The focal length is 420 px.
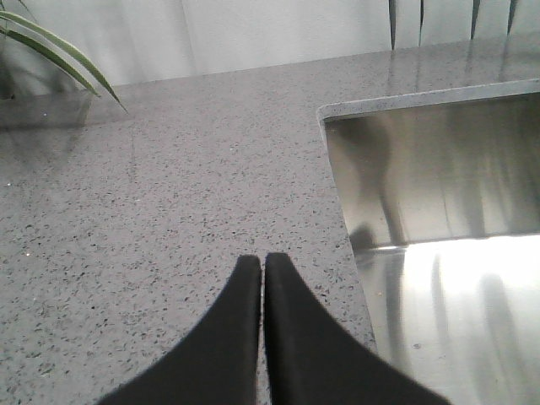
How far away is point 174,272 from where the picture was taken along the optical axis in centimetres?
24.7

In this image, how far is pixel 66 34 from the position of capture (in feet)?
1.874

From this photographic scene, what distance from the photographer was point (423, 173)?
475 mm

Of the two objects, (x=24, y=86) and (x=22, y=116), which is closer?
(x=22, y=116)

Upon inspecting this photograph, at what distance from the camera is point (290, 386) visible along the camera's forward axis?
61mm

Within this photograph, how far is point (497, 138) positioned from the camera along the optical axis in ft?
1.487

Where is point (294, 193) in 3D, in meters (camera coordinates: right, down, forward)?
(0.024, 0.006, 0.304)

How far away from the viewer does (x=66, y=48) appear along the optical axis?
16.43 inches

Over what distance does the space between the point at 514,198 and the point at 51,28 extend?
630mm

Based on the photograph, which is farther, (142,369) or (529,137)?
(529,137)

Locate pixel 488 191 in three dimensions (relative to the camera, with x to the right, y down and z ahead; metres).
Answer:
(0.265, 0.008, 0.488)

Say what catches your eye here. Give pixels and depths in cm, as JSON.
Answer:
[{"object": "grey speckled countertop", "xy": [170, 186], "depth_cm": 33.8}]

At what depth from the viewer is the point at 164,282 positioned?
241 mm

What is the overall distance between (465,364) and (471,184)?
19.8 centimetres

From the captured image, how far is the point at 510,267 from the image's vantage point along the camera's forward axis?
483mm

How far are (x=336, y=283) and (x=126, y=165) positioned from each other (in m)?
0.238

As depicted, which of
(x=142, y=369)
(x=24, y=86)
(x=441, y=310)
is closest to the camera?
(x=142, y=369)

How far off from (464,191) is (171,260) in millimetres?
375
